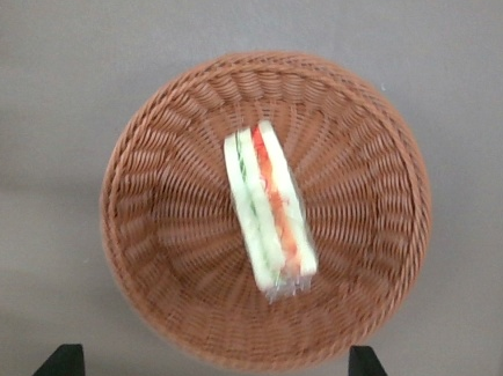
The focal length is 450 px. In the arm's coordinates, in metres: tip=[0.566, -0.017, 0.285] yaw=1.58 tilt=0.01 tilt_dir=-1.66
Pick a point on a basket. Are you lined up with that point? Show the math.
Basket: at (174, 248)
Going straight down, the gripper lands at: (239, 235)
Error right in the picture ≈ -0.068 m
Error up in the picture ≈ -0.033 m
Picture right, in the arm's axes = (cos(yaw), sin(yaw)) = (cos(1.58), sin(1.58)) = (-0.009, 1.000)
Picture up, in the arm's axes = (-sin(yaw), cos(yaw)) = (-1.000, -0.009)
Move = error right × picture right + error up × picture up = -0.068 × (-0.009, 1.000) + (-0.033) × (-1.000, -0.009) = (0.034, -0.068) m
Goal = tip + move = (0.566, -0.017) + (0.034, -0.068) = (0.600, -0.085) m
Length of the move = √(0.034² + (-0.068)²) = 0.076 m
Lined up (within 0.02 m)? 0.076 ≥ 0.02, so no
